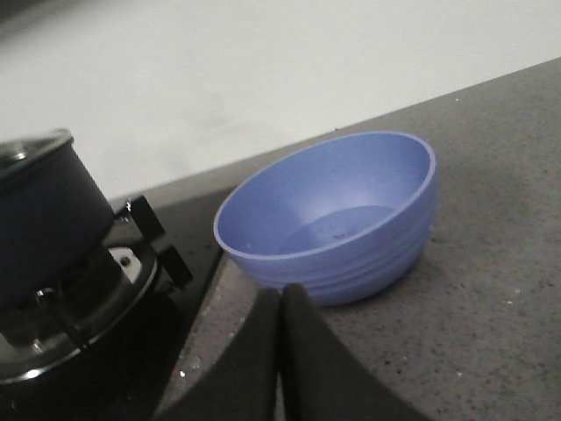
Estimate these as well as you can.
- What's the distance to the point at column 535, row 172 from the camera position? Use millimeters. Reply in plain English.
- In this image, the depth of the point at column 535, row 172 is roughly 329mm.
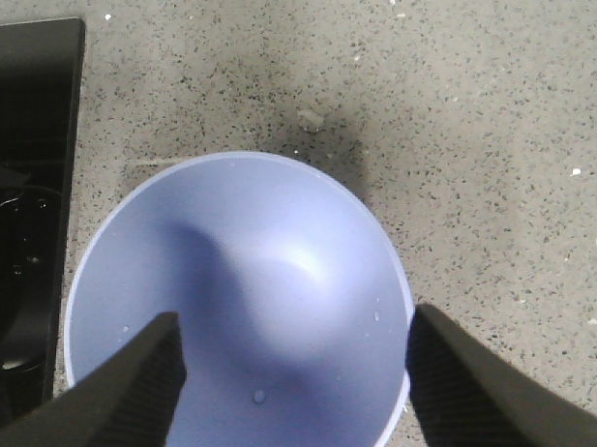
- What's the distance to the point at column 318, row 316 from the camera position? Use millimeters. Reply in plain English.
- In this image, the depth of the point at column 318, row 316 is roughly 253mm.
